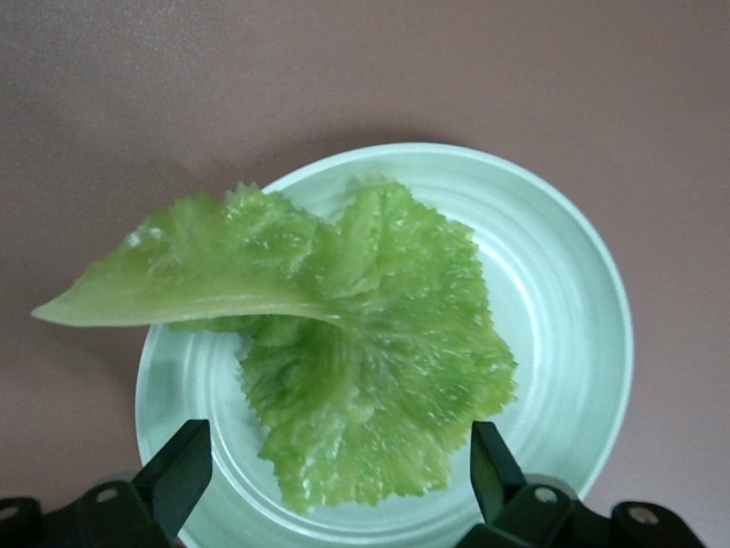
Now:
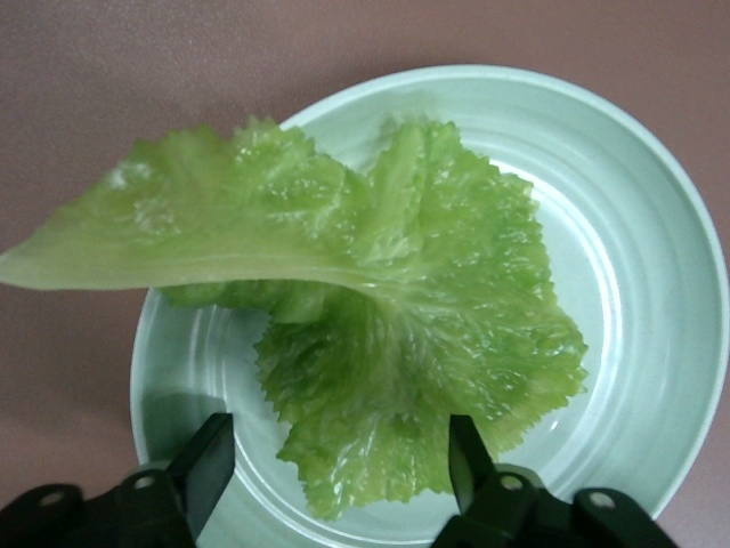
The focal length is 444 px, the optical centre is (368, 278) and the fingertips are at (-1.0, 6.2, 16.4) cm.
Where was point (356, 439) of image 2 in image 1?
[322, 443]
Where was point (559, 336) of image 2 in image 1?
[493, 356]
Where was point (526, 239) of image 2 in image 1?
[468, 275]
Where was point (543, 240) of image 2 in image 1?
[483, 275]
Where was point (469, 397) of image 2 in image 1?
[421, 407]
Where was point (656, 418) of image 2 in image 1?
[578, 424]
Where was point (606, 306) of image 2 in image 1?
[536, 330]
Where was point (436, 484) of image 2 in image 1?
[401, 489]
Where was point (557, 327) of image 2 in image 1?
[491, 349]
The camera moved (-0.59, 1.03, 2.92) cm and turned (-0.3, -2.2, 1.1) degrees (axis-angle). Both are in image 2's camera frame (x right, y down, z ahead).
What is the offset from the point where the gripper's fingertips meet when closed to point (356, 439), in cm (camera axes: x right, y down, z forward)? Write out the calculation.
In image 1: (322, 443)
Lens distortion: small
Corrected for the turn = (322, 443) rotated by (0.3, 2.2, -1.1) degrees = (342, 441)
Shift in x = 342 − 356 = -14 px
Pixels from centre = 342 − 368 = -26 px
Depth = (focal length × move right − pixels from centre × move ahead) ÷ shift = (444 × (-0.59) − (-26) × 2.92) ÷ (-14) = (-261.96 − (-75.92)) ÷ (-14) = -186.04 ÷ (-14) = 13.3 cm
Right of the camera = (x − centre x) × depth ÷ focal length = (356 − 368) × 13.3 ÷ 444 = -0.4 cm
Down from the camera = (y − centre y) × depth ÷ focal length = (439 − 278) × 13.3 ÷ 444 = 4.8 cm
From the fingertips = (right, down, depth) − fingertips = (-0.4, 4.8, 13.3) − (-1.0, 6.2, 16.4) = (0.6, -1.4, -3.1) cm
Would the fingertips close on that exact spot? maybe
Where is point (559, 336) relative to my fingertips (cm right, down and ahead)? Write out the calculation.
In image 1: (493, 356)
Lens distortion: small
Corrected for the turn = (493, 356) rotated by (0.3, 2.2, -1.1) degrees = (513, 352)
Shift in x = 513 − 559 = -46 px
Pixels from centre = 513 − 368 = 145 px
Depth = (focal length × move right − pixels from centre × move ahead) ÷ shift = (444 × (-0.59) − 145 × 2.92) ÷ (-46) = (-261.96 − 423.4) ÷ (-46) = -685.36 ÷ (-46) = 14.9 cm
Right of the camera = (x − centre x) × depth ÷ focal length = (559 − 368) × 14.9 ÷ 444 = 6.4 cm
Down from the camera = (y − centre y) × depth ÷ focal length = (336 − 278) × 14.9 ÷ 444 = 1.9 cm
From the fingertips = (right, down, depth) − fingertips = (6.4, 1.9, 14.9) − (-1.0, 6.2, 16.4) = (7.4, -4.3, -1.5) cm
Would the fingertips close on that exact spot? no
